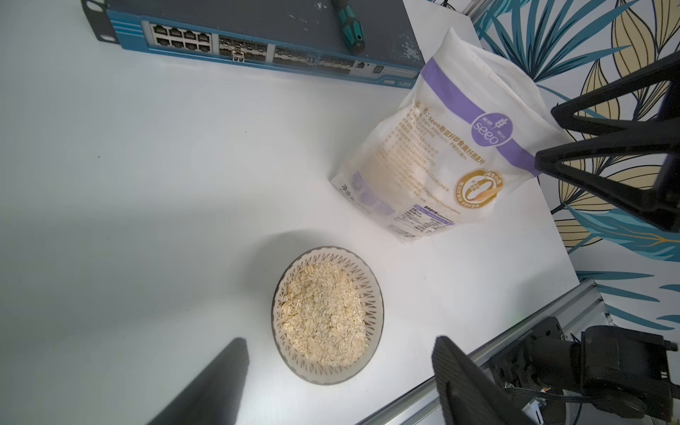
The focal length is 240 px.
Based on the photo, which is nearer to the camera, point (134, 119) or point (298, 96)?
point (134, 119)

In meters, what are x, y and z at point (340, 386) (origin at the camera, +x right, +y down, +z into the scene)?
(0.002, 0.181, 0.264)

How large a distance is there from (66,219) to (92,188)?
0.104 feet

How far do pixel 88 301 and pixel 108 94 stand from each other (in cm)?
19.7

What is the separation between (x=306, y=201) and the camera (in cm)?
31.1

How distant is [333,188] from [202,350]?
22.2cm

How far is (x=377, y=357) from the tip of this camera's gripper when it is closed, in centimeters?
23.1

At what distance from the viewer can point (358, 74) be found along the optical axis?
401mm

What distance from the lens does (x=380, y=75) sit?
41.7 cm

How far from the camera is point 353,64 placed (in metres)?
0.377

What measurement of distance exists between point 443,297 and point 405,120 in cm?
26.1

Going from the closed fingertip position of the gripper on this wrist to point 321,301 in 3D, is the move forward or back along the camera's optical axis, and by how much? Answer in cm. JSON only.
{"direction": "forward", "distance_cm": 13.7}

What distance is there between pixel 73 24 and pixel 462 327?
594 millimetres

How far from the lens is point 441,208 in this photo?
25.2 cm

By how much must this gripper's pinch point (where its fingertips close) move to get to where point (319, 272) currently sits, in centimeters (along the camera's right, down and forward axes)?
(-2.0, 0.9, 15.4)

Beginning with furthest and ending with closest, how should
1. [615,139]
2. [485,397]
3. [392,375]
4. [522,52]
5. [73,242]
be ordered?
[522,52] > [392,375] > [73,242] > [615,139] > [485,397]

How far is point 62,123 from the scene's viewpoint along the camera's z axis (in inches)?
8.99

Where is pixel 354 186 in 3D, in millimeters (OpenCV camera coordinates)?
(19, -30, 305)

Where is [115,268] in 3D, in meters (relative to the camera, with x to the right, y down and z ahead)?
(-0.202, 0.048, 0.215)

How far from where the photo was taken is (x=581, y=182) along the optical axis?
16.7 centimetres

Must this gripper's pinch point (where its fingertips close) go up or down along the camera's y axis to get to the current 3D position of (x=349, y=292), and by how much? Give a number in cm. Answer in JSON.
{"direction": "down", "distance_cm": 3.2}

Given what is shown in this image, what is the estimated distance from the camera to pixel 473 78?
0.177m

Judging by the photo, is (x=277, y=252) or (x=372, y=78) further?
(x=372, y=78)

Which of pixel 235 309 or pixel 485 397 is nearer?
pixel 485 397

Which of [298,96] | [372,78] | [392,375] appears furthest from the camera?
[372,78]

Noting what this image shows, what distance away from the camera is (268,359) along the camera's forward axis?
0.798 feet

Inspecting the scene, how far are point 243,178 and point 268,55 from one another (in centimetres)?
16.9
